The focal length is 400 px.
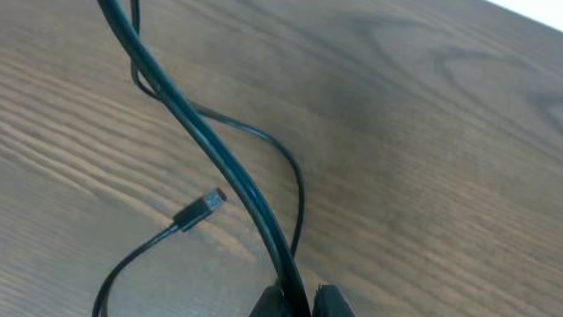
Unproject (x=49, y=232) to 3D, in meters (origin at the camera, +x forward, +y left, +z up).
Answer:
(0.306, 0.174, -0.056)

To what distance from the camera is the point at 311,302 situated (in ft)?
1.001

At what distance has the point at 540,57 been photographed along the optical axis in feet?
1.341

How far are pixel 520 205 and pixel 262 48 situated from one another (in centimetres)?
27.8

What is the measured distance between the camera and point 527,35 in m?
0.417

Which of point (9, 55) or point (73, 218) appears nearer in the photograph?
point (73, 218)

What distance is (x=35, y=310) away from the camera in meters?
0.288

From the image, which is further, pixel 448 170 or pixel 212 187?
pixel 448 170

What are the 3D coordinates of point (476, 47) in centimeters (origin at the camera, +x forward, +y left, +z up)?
(40.4, -20.2, 11.5)

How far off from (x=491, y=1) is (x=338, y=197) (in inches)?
11.37

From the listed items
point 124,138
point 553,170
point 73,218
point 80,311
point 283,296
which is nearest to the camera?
point 283,296

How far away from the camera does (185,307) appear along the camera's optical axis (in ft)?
0.973

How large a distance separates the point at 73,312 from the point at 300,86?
0.255 metres

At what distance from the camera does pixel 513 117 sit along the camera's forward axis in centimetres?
38.0

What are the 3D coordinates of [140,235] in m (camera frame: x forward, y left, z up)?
(0.311, 0.108, -0.059)

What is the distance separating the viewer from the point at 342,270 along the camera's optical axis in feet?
1.036

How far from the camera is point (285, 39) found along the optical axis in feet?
1.261

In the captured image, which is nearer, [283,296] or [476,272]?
[283,296]

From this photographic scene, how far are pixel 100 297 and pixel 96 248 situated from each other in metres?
0.036

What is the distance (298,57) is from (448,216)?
0.199 m

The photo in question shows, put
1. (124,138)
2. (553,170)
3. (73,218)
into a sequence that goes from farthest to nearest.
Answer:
(553,170)
(124,138)
(73,218)

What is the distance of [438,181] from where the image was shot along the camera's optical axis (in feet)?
1.147

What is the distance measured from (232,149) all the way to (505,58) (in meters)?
0.297
